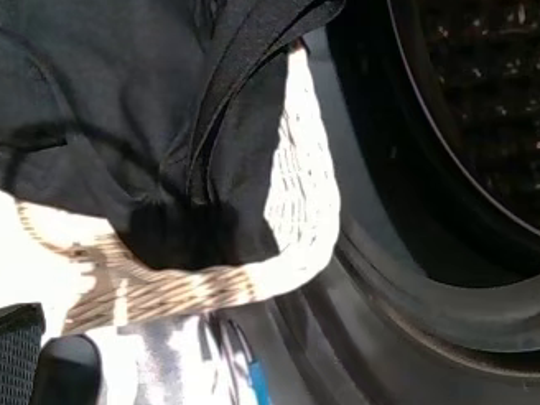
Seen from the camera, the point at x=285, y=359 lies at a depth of 15.8 inches.
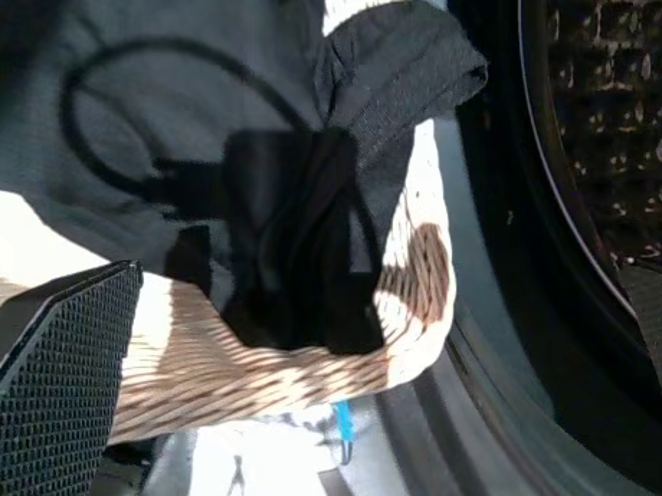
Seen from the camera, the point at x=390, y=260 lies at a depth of 9.7 inches.
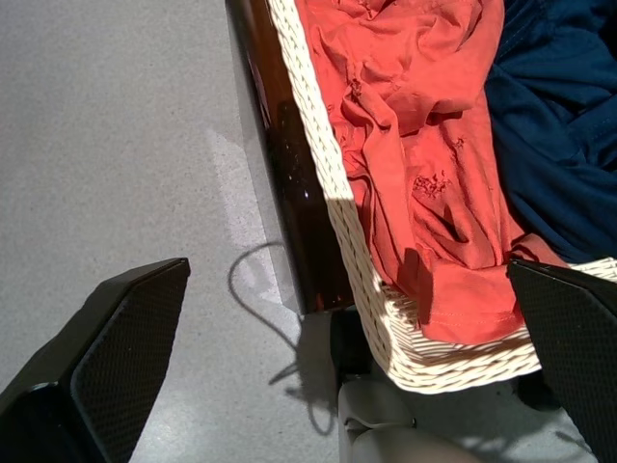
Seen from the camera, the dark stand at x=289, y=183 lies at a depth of 11.2 inches.
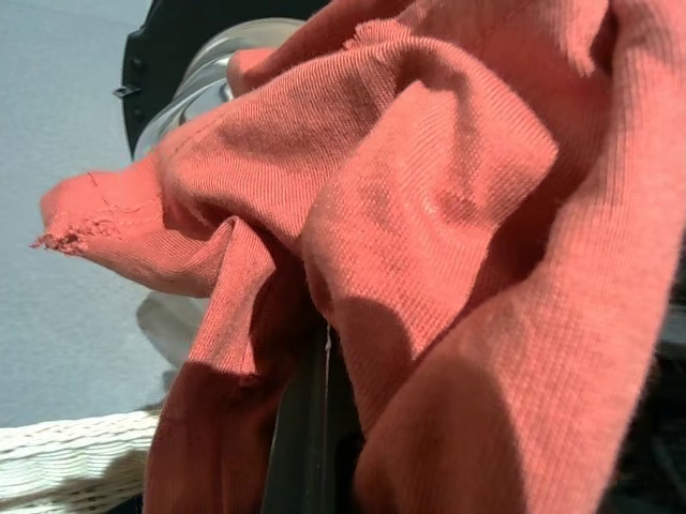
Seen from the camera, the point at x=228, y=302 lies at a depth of 3.7 inches.
